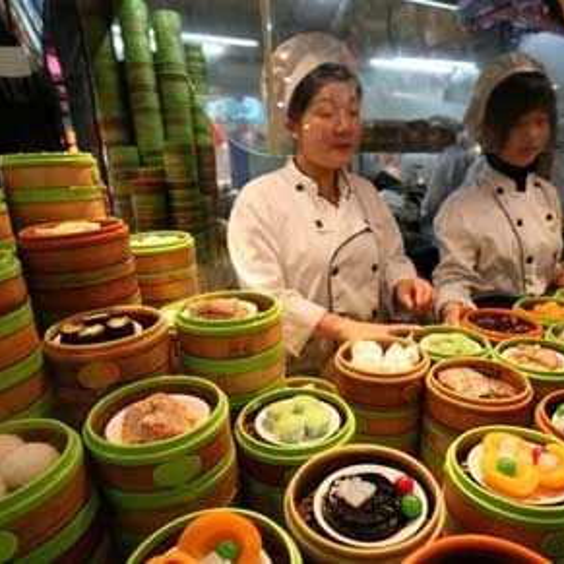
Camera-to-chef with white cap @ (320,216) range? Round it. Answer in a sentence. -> Looking through the camera, the chef with white cap @ (320,216) is about 1.11 m away.
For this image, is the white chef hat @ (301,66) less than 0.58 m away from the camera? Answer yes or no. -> No
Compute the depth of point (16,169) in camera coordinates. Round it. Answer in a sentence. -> The distance between the lens and point (16,169) is 0.78 m.
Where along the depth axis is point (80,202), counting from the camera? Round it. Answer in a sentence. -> Point (80,202) lies at roughly 0.82 m from the camera.
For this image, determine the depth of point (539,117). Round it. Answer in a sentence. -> Point (539,117) sits 1.24 m from the camera.
